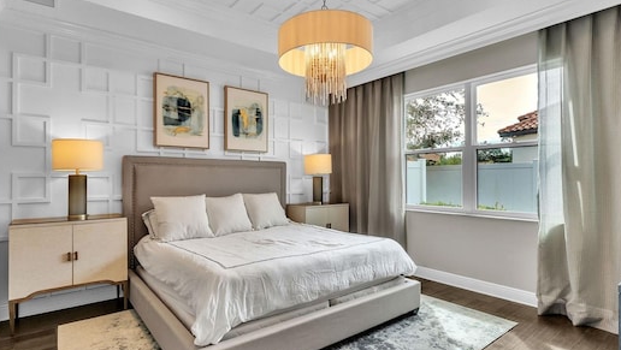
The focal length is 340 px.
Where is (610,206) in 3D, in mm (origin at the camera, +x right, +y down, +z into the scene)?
(2314, 244, 2789)

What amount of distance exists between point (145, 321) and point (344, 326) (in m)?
1.47

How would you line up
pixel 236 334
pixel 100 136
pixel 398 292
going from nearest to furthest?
pixel 236 334
pixel 398 292
pixel 100 136

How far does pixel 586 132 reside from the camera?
2.91 metres

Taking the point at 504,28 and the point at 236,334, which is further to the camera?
the point at 504,28

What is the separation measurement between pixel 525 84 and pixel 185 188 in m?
3.57

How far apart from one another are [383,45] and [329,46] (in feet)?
5.41

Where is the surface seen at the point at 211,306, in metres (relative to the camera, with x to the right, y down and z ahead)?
(-0.52, 0.69, 1.77)

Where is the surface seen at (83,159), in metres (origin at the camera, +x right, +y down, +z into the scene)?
(-1.88, -0.13, 2.75)

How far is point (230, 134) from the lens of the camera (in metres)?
4.11

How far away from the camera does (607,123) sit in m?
2.81

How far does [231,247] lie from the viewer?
8.70 ft

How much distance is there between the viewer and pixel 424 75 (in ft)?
13.7

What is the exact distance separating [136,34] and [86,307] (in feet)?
8.50

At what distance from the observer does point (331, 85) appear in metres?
2.26

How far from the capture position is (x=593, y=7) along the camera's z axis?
2.76m

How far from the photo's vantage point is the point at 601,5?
272 cm

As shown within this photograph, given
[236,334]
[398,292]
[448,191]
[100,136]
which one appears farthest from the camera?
[448,191]

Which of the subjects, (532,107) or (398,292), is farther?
(532,107)

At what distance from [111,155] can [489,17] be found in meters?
3.67

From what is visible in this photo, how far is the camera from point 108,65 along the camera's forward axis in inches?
129

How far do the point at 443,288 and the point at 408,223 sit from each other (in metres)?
0.86
